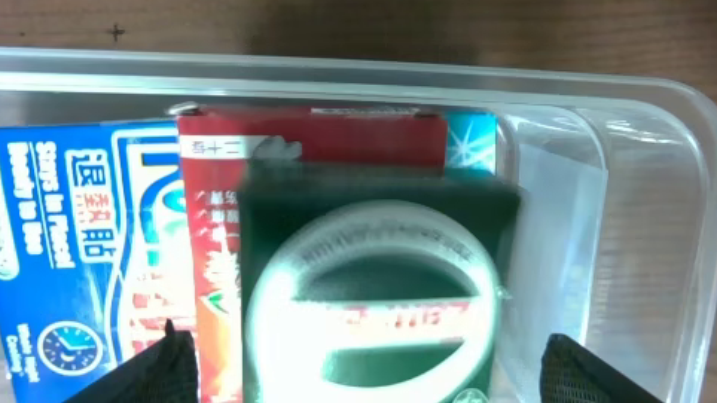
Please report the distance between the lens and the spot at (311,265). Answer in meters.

0.129 m

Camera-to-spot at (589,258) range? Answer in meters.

0.198 m

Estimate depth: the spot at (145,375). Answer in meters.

0.075 m

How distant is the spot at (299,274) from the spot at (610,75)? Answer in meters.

0.143 m

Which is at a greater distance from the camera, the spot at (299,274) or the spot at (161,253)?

the spot at (161,253)

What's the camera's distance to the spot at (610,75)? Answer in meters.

0.183 m

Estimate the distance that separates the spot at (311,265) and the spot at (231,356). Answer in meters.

0.040 m

